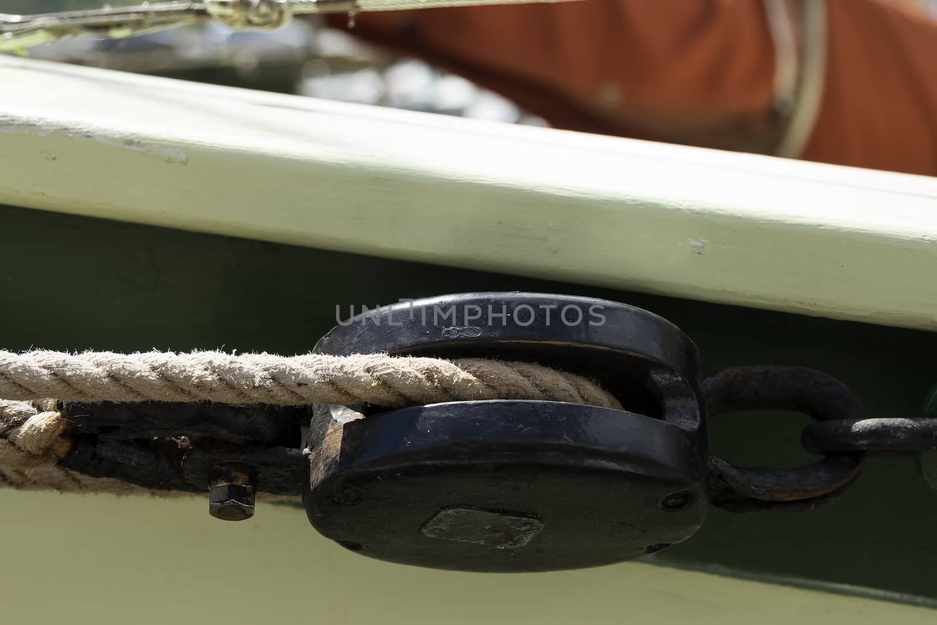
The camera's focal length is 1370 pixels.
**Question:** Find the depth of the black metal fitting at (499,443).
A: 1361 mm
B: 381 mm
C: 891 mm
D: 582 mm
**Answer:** D

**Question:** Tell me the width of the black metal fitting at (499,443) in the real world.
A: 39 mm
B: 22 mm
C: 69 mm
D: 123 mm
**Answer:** D

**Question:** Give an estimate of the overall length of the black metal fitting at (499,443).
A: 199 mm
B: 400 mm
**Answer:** B

